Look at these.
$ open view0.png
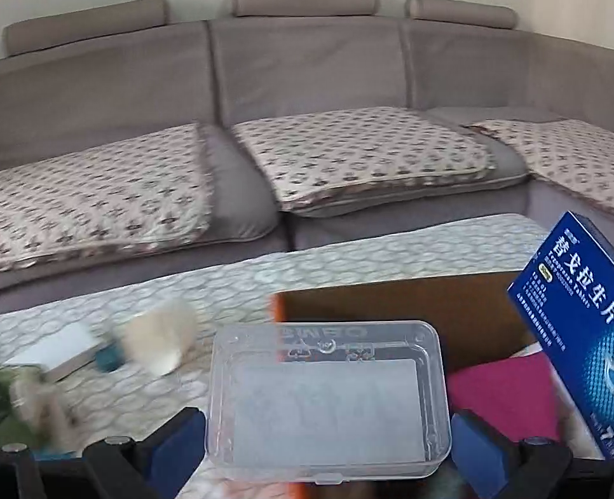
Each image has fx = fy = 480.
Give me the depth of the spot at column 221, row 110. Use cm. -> 140.4 cm
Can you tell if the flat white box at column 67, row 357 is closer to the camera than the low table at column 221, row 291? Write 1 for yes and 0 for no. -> 1
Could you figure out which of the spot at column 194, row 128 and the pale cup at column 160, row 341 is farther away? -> the spot at column 194, row 128
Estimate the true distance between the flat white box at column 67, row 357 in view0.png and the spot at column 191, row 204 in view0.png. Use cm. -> 49.5 cm
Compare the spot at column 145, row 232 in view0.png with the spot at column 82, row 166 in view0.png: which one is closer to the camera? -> the spot at column 145, row 232 in view0.png
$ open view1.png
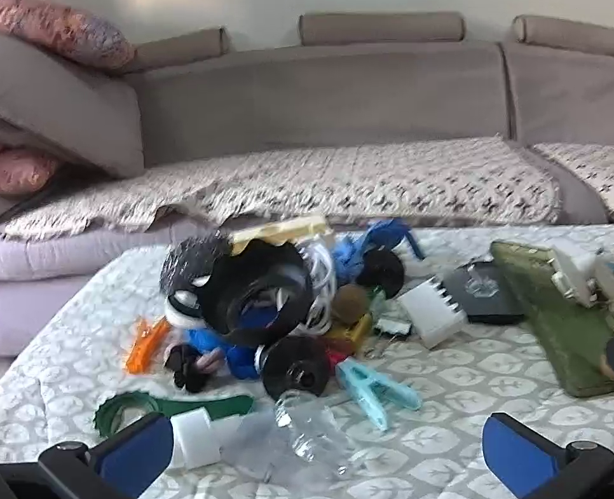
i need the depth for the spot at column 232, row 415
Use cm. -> 23.4 cm
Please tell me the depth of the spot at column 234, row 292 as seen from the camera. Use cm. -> 27.5 cm
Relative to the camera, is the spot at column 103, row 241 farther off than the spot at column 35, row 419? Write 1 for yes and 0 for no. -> 1
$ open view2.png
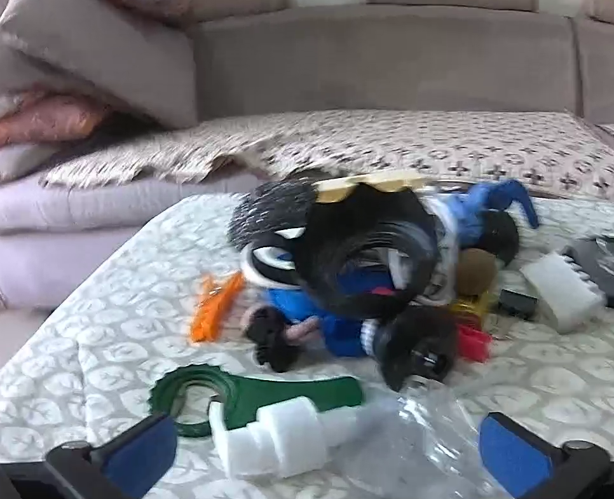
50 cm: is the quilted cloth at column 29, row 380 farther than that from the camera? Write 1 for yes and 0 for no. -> 0
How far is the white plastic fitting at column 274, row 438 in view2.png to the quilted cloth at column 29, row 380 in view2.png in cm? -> 14.4 cm
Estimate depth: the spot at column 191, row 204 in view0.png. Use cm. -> 82.2 cm
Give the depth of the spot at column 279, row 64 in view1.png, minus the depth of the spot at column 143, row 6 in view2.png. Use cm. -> 31.5 cm
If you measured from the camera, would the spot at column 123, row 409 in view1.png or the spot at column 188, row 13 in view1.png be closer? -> the spot at column 123, row 409 in view1.png
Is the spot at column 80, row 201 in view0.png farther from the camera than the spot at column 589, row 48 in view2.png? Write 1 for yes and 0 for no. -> 0
